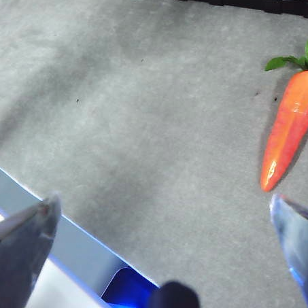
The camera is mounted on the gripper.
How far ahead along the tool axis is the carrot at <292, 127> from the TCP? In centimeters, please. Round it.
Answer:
20 cm
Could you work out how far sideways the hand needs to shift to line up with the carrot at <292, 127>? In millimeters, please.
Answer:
right: 133 mm
